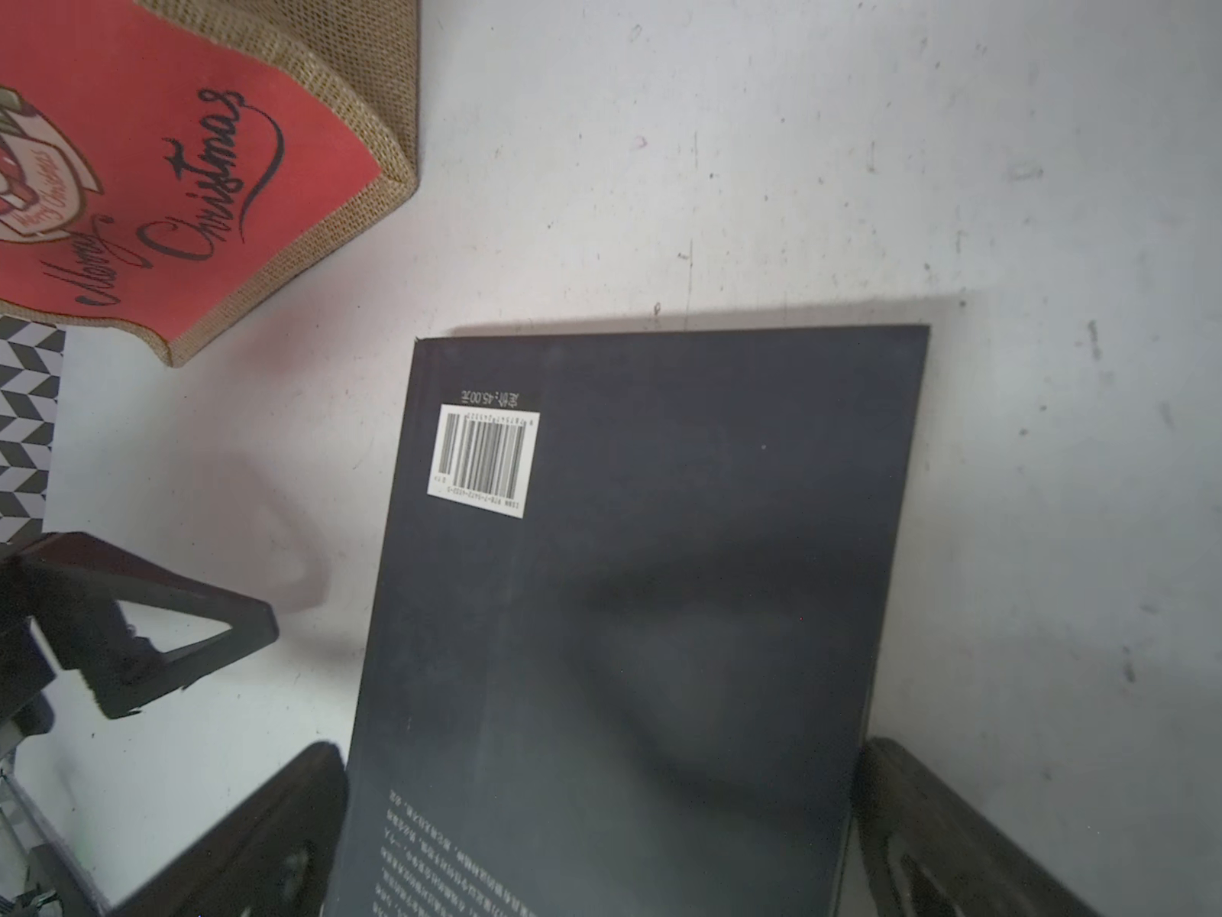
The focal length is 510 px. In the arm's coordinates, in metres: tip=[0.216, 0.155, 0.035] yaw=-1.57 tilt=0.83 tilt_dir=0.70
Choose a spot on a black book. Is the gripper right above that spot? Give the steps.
Black book: at (644, 510)
Spot straight below the gripper: (607, 736)
Error right in the picture ≈ 0.008 m
Error up in the picture ≈ 0.045 m
Picture right, in the arm's axes = (cos(yaw), sin(yaw)) = (cos(-1.57), sin(-1.57)) = (0.001, -1.000)
Picture up, in the arm's axes = (-sin(yaw), cos(yaw)) = (1.000, 0.001)
Move = error right × picture right + error up × picture up = 0.008 × (0.001, -1.000) + 0.045 × (1.000, 0.001) = (0.045, -0.008) m
Target = tip + move = (0.216, 0.155) + (0.045, -0.008) = (0.261, 0.147) m
Distance to move = √(0.045² + (-0.008)²) = 0.046 m
Lined up (within 0.02 m)? 0.046 ≥ 0.02, so no
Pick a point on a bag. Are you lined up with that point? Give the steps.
Bag: at (115, 163)
Spot straight below the gripper: (607, 736)
Error right in the picture ≈ -0.172 m
Error up in the picture ≈ 0.164 m
Picture right, in the arm's axes = (cos(yaw), sin(yaw)) = (cos(-1.57), sin(-1.57)) = (0.001, -1.000)
Picture up, in the arm's axes = (-sin(yaw), cos(yaw)) = (1.000, 0.001)
Move = error right × picture right + error up × picture up = -0.172 × (0.001, -1.000) + 0.164 × (1.000, 0.001) = (0.164, 0.172) m
Target = tip + move = (0.216, 0.155) + (0.164, 0.172) = (0.380, 0.327) m
Distance to move = √(0.164² + 0.172²) = 0.238 m
Lined up (within 0.02 m)? 0.238 ≥ 0.02, so no
